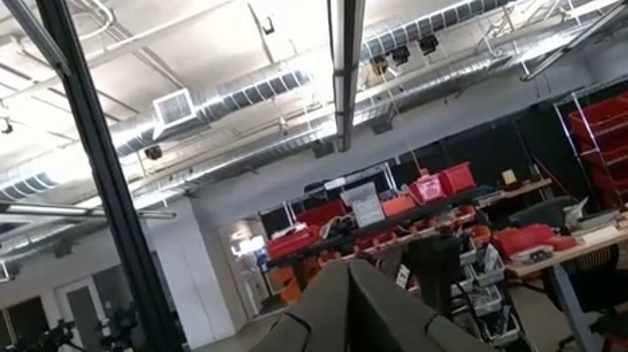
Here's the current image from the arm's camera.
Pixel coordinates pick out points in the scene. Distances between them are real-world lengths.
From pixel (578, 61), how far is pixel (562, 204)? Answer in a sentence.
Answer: They're about 3.02 metres apart.
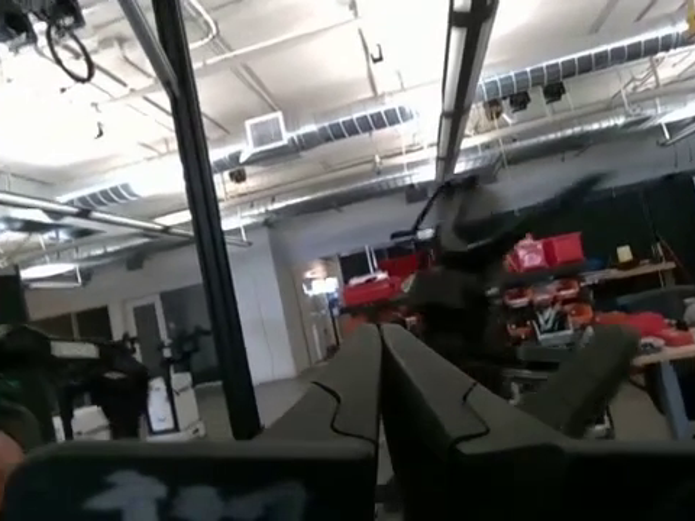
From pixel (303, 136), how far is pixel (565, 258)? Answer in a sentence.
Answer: They're about 2.28 metres apart.
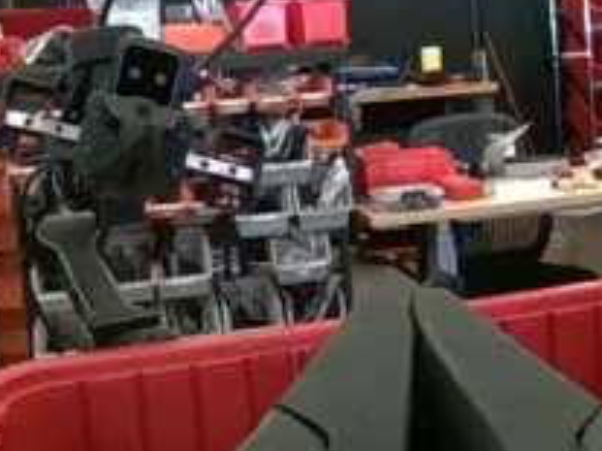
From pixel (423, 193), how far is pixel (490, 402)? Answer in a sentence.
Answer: They're about 2.36 metres apart.
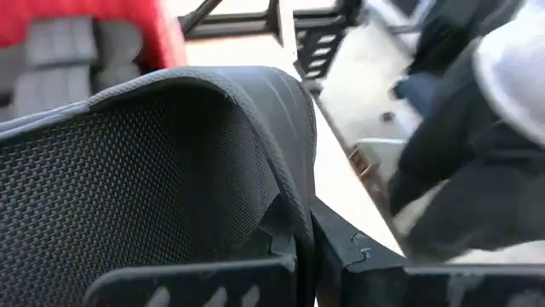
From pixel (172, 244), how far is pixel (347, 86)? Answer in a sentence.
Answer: They're about 2.08 metres apart.
